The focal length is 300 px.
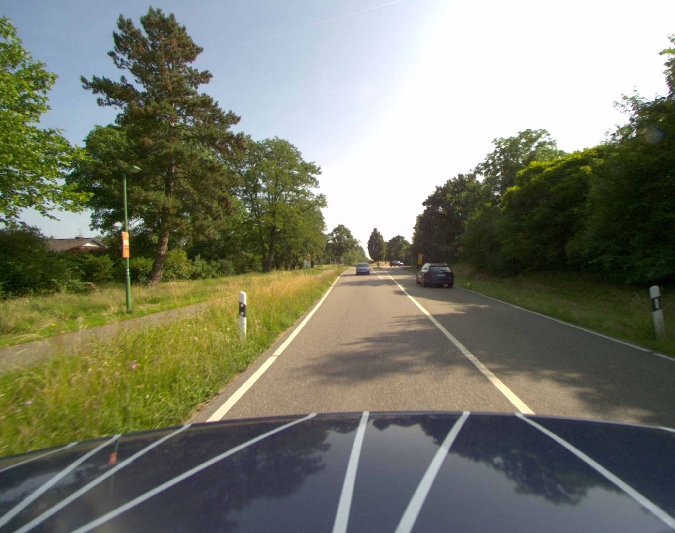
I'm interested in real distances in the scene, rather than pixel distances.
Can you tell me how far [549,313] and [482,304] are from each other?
3017 millimetres

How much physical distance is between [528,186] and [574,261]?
15.4 ft

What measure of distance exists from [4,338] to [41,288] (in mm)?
9798

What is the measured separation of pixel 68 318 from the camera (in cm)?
1084

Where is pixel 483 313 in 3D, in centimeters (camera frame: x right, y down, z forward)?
(475, 152, 912)

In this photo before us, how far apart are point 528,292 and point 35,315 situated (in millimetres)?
19559

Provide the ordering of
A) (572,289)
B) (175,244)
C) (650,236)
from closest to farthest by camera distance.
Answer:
(650,236) → (572,289) → (175,244)

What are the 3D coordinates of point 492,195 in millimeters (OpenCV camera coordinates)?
(14059, -6359, 25381)

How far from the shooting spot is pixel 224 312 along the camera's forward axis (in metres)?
7.29

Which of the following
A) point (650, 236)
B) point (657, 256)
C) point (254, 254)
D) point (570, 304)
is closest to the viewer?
point (657, 256)

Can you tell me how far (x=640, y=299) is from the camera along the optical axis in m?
8.84

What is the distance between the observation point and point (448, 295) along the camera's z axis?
14.0 meters

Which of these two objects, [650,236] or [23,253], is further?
[23,253]

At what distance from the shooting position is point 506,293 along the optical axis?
14.3 m

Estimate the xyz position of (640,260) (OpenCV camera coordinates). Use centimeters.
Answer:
(1007, -20, 883)

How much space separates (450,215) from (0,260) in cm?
3929

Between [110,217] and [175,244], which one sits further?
[175,244]

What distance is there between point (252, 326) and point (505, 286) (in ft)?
52.8

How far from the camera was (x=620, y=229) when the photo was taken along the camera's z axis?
29.8ft

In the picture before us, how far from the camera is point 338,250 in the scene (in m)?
67.6

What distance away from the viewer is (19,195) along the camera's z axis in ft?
32.2

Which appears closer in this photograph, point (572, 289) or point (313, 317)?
point (313, 317)

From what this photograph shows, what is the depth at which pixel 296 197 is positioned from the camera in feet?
133
